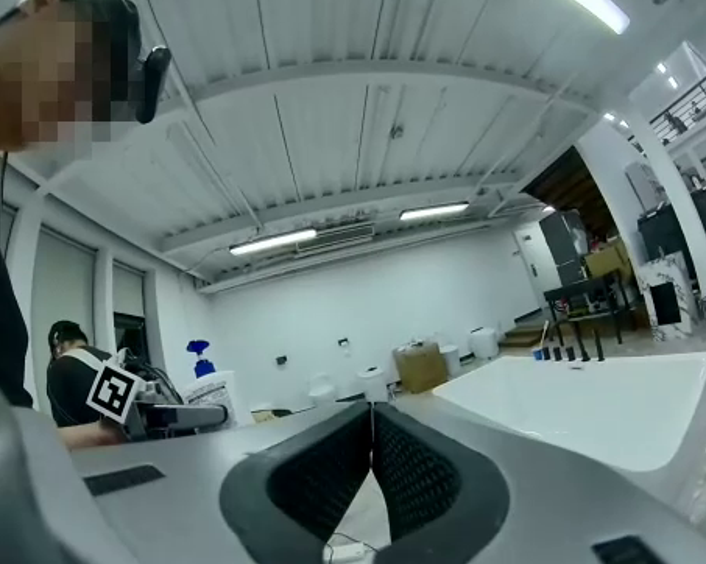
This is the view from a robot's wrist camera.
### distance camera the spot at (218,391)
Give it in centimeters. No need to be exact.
29 cm

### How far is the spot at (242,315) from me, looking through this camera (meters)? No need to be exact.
4.19 m

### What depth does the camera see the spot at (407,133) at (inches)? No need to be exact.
87 in

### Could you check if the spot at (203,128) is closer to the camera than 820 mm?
no

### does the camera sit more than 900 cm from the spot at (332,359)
no

